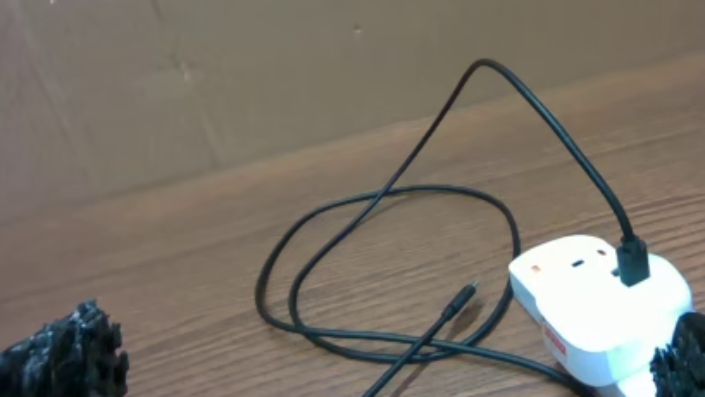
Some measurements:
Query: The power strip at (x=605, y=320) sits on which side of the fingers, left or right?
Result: right
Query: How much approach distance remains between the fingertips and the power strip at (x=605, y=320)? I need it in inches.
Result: 4.9 in
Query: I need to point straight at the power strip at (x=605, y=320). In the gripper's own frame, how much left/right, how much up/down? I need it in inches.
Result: 3.7 in to the right, 4.4 in down
